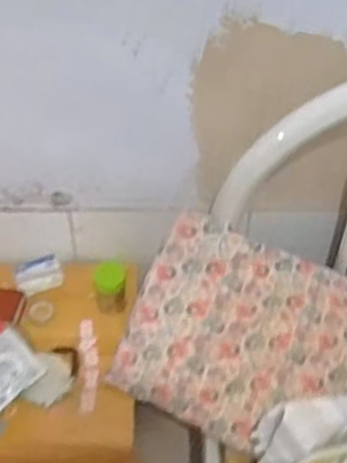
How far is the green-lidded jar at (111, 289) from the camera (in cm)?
119.3
